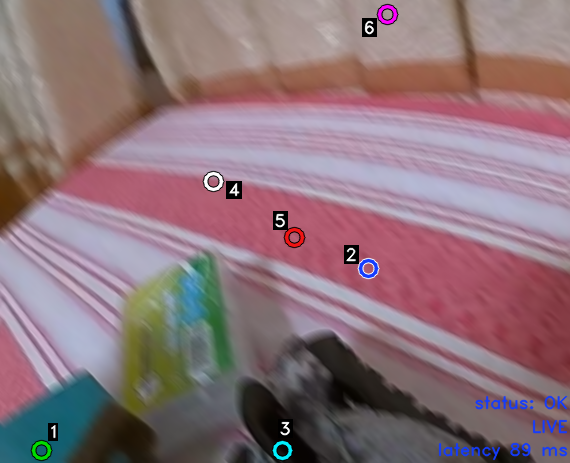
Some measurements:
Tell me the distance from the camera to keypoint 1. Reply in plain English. The distance from the camera to keypoint 1 is 131 mm.
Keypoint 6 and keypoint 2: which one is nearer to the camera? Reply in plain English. Looking at keypoint 6 and keypoint 2, what sits nearer the lens is keypoint 2.
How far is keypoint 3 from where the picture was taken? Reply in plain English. The z-distance from the camera to keypoint 3 is 95 mm.
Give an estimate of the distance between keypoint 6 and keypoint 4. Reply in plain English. Keypoint 4 lies at a distance from keypoint 6 of about 179 mm.
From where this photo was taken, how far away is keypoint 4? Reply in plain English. The distance from the camera to keypoint 4 is 322 mm.
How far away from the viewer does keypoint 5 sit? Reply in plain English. The scene depth at keypoint 5 is 232 mm.
